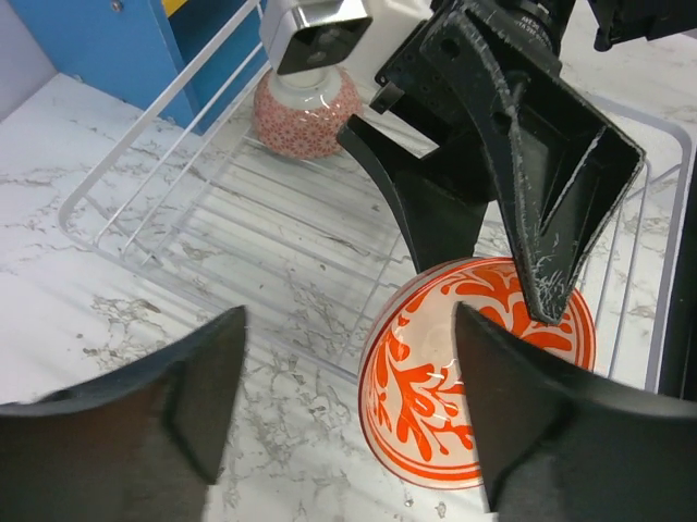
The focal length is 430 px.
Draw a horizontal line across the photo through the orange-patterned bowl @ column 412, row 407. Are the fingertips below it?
No
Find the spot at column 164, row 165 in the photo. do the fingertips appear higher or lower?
Lower
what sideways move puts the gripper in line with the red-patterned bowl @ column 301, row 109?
0.047 m to the left
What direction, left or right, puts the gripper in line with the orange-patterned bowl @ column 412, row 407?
Right
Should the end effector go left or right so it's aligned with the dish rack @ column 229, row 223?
Left
